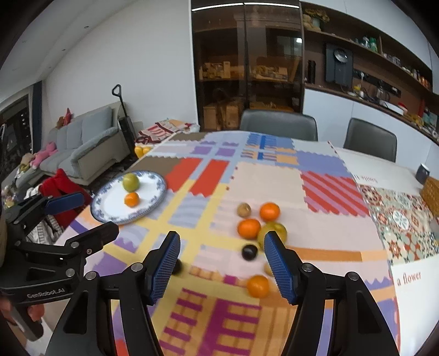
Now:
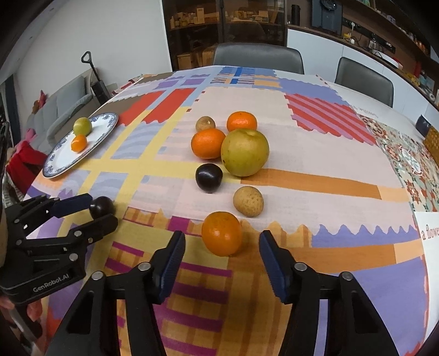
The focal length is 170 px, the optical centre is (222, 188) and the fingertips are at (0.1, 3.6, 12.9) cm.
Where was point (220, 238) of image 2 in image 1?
[257, 288]
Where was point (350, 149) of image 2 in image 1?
[345, 225]
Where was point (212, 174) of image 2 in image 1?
[252, 251]
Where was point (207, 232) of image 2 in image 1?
[251, 285]
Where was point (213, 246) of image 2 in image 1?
[253, 292]
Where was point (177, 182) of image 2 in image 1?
[226, 252]
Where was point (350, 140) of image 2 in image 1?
[346, 216]
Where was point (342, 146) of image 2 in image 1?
[339, 223]
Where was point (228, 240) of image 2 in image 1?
[261, 289]
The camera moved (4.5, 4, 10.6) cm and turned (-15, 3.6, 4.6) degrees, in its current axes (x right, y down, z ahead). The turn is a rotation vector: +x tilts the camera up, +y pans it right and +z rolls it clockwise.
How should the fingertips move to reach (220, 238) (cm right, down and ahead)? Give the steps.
In image 1: (257, 288)
Lens distortion: too large to triangulate
Depth ≈ 11.5 cm
Right of the camera = (x - centre x) × depth / focal length = (220 - 222) × 11.5 / 170 = -0.1 cm
Down from the camera = (y - centre y) × depth / focal length = (238 - 188) × 11.5 / 170 = 3.4 cm
Offset = (right, down, depth) - fingertips = (-0.1, 3.4, 11.5) - (0.1, 3.6, 12.9) = (-0.2, -0.2, -1.4) cm
If I closed now, would that point be between the fingertips? yes
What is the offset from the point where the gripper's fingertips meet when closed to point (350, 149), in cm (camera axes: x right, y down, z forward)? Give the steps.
In image 1: (345, 225)
Lens distortion: too large to triangulate
Depth ≈ 20.4 cm
Right of the camera ≈ 20.1 cm
Down from the camera ≈ -6.2 cm
Offset = (right, down, depth) - fingertips = (20.1, -6.2, 20.4) - (0.1, 3.6, 12.9) = (20.0, -9.8, 7.5) cm
If I closed now, would that point be between the fingertips? no
